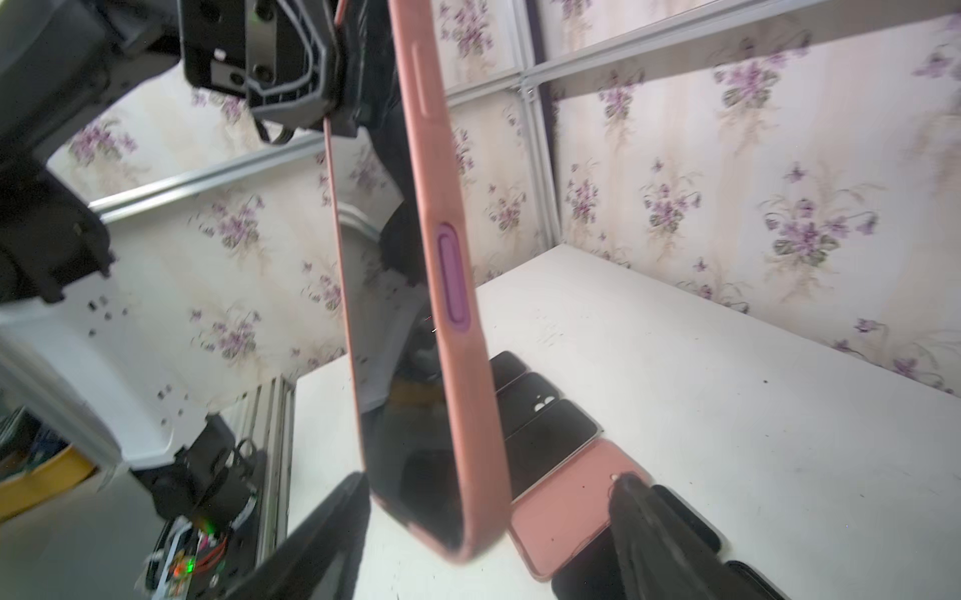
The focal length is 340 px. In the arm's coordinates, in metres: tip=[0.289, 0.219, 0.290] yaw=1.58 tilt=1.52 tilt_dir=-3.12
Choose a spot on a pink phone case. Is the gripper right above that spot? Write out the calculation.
Pink phone case: at (562, 515)
Where the gripper would land: (483, 489)
Gap right in the picture: about 0.010 m
Gap up in the picture: about 0.145 m (as if seen from straight overhead; perspective puts the point's pixel below the landing spot)
Picture right, in the arm's axes = (cos(yaw), sin(yaw)) = (cos(1.58), sin(1.58)) = (-0.009, 1.000)
Picture up, in the arm's axes = (-sin(yaw), cos(yaw)) = (-1.000, -0.009)
Move = gap right * picture right + gap up * picture up = 0.010 * (-0.009, 1.000) + 0.145 * (-1.000, -0.009) = (-0.145, 0.009) m
Goal = tip + move = (0.289, 0.219) + (-0.145, 0.009) = (0.144, 0.228) m
Distance to move = sqrt((-0.145)^2 + 0.009^2) = 0.145 m
Lined up (within 0.02 m)? 0.145 >= 0.02, so no
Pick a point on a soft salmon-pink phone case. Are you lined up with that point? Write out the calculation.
Soft salmon-pink phone case: at (468, 380)
Where the gripper would land: (483, 489)
Gap right in the picture: about 0.008 m (as if seen from straight overhead; perspective puts the point's pixel left of the landing spot)
Gap up in the picture: about -0.007 m (as if seen from straight overhead; perspective puts the point's pixel above the landing spot)
Picture right, in the arm's axes = (cos(yaw), sin(yaw)) = (cos(1.58), sin(1.58)) = (-0.009, 1.000)
Picture up, in the arm's axes = (-sin(yaw), cos(yaw)) = (-1.000, -0.009)
Move = gap right * picture right + gap up * picture up = 0.008 * (-0.009, 1.000) + (-0.007) * (-1.000, -0.009) = (0.007, 0.008) m
Goal = tip + move = (0.289, 0.219) + (0.007, 0.008) = (0.296, 0.227) m
Distance to move = sqrt(0.007^2 + 0.008^2) = 0.011 m
Lined up (within 0.02 m)? 0.011 < 0.02, so yes
